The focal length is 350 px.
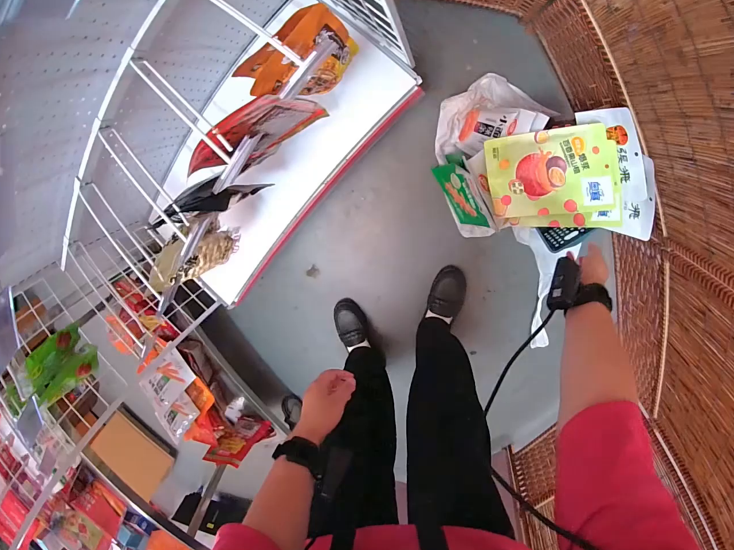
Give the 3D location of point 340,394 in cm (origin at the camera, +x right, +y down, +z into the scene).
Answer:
(-4.0, 16.2, 46.1)

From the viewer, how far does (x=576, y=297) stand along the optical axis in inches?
14.48

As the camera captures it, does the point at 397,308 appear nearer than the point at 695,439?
No

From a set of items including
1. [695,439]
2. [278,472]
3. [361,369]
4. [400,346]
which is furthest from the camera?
[400,346]

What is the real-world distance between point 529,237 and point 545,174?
0.290m

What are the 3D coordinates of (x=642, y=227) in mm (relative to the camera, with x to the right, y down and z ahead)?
(502, -93, 499)

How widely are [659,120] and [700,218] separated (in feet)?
0.525

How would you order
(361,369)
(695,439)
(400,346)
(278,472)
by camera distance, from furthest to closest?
(400,346) → (361,369) → (695,439) → (278,472)

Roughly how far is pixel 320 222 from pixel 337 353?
1.414 feet

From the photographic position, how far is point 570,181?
20.74 inches

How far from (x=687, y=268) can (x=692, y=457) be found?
16.94 inches

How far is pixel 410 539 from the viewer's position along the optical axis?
1.050 ft

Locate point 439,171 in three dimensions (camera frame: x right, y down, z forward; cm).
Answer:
(16.4, -24.1, 77.9)

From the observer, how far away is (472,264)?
2.934ft

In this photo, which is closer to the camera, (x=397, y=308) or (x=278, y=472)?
(x=278, y=472)

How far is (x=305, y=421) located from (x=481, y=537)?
0.295 metres

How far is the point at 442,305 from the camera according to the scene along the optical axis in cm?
88.0

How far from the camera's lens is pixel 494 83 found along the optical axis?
2.181 ft

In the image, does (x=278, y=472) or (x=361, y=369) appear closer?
(x=278, y=472)

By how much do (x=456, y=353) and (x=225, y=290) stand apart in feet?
2.003

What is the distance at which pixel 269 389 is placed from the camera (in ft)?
3.856

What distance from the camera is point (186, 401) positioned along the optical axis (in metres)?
0.857

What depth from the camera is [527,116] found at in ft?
1.787
